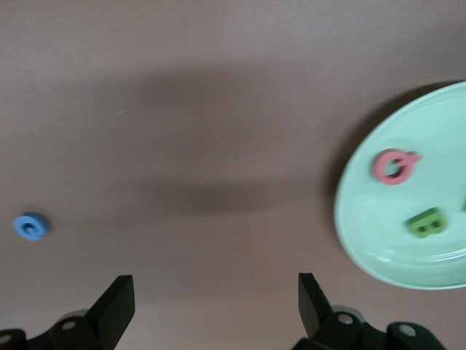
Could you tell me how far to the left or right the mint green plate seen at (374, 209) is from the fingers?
0.145 metres to the right
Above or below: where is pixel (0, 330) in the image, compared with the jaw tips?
below
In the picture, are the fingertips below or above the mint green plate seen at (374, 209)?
below
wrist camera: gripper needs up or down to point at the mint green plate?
up
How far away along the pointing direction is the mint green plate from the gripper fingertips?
around 0.105 metres
